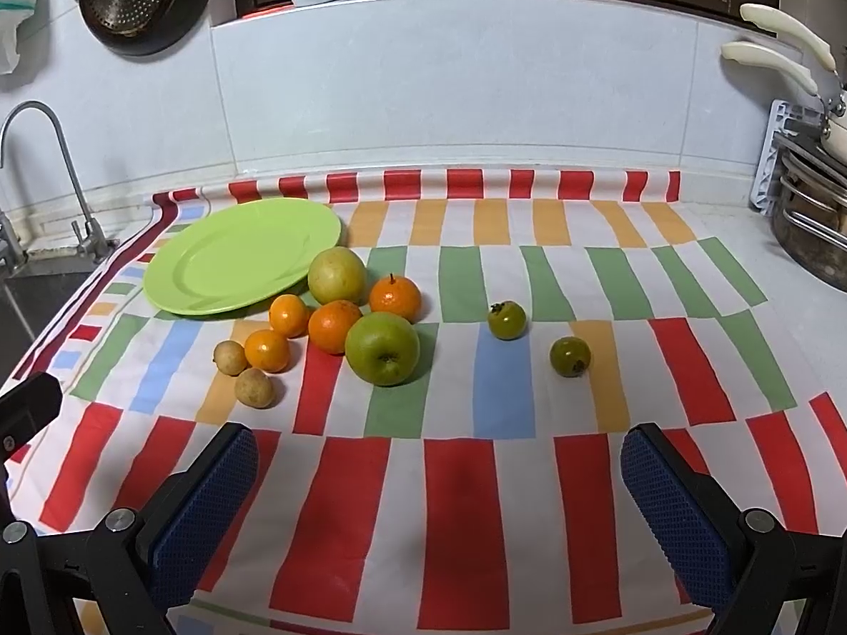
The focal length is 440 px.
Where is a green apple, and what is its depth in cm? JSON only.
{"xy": [384, 350], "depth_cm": 27.5}
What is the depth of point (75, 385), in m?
0.282
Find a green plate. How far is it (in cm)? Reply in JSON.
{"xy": [245, 253], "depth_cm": 43.8}
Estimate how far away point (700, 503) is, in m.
0.068
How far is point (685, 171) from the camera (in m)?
0.494
